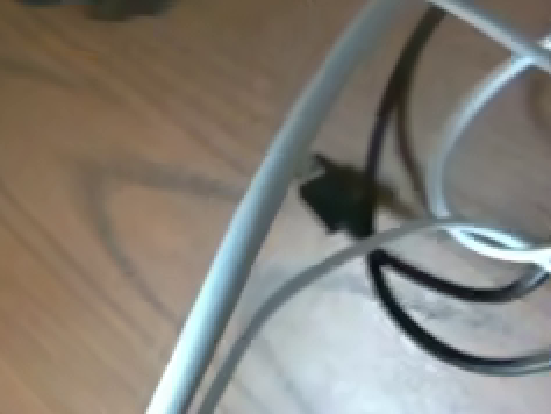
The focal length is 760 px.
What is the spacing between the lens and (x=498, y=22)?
0.253m

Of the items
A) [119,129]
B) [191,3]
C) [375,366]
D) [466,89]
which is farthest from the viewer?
[119,129]

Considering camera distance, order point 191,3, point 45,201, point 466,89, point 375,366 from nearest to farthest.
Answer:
point 466,89 → point 375,366 → point 191,3 → point 45,201

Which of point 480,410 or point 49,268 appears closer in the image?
point 480,410

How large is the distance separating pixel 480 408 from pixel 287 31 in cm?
14.8

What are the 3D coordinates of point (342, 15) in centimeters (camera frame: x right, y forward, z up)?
(2.2, 28.2, 6.8)

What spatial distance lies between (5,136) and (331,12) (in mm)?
179

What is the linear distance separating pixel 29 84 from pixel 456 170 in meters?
0.204

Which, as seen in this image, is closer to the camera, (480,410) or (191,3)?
(480,410)

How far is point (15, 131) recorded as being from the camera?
364mm

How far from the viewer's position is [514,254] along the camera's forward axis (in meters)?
0.261

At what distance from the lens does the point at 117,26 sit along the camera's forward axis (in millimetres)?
329

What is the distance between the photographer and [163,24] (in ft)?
1.042

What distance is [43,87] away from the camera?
1.158 feet

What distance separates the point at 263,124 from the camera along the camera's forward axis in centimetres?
29.9

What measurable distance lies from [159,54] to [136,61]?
0.013 m

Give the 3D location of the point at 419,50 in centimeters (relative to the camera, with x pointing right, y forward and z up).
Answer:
(4.6, 27.1, 5.2)

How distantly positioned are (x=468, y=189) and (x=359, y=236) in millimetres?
40

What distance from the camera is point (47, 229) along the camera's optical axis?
0.358m

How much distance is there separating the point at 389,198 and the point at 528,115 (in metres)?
0.050

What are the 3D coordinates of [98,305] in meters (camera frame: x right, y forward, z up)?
(-0.083, 0.346, -0.046)

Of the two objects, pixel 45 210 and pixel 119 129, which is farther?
pixel 45 210

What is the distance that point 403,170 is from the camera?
0.276 meters
